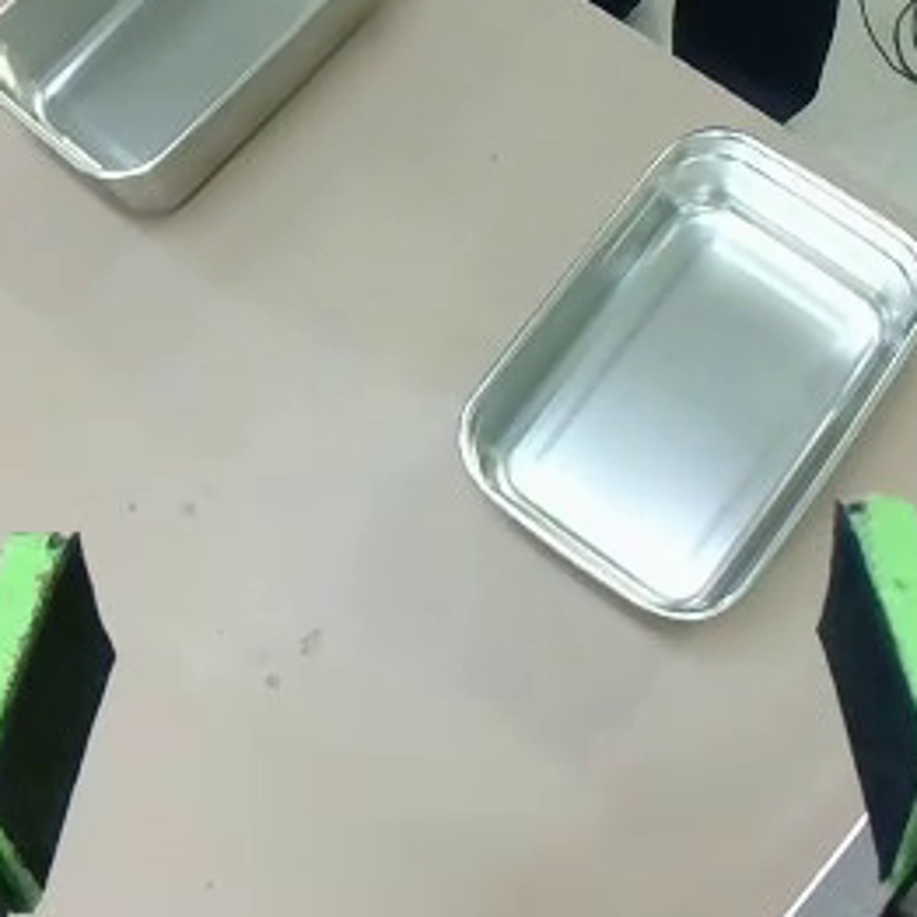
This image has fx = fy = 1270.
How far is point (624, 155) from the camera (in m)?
0.572
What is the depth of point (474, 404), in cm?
48.3
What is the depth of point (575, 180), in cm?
57.0
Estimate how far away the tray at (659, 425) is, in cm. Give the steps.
Actual size ~ 13.5 cm
Edge pixels: (572, 273), (830, 467)
Size in pixels = sqrt((830 - 572)**2 + (467 - 273)**2) = 323 px
Depth = focal length * actual size / size in pixels = 1270 * 13.5 / 323 = 53.1 cm
